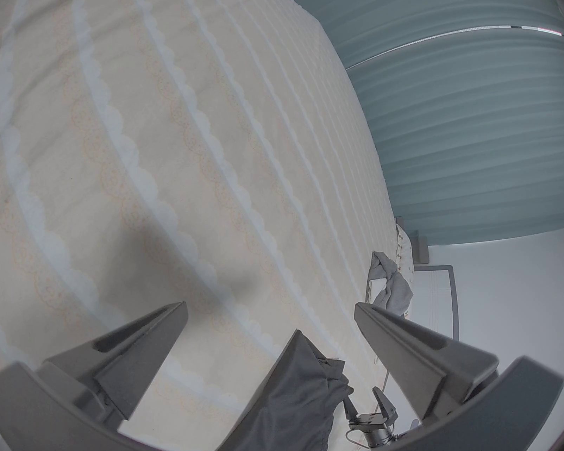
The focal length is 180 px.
The point at (310, 264) sits 274 millimetres from the camera.
In this image, the depth of the point at (324, 332) is roughly 298 millimetres.
From the lens, the point at (172, 130) is about 128 millimetres away.
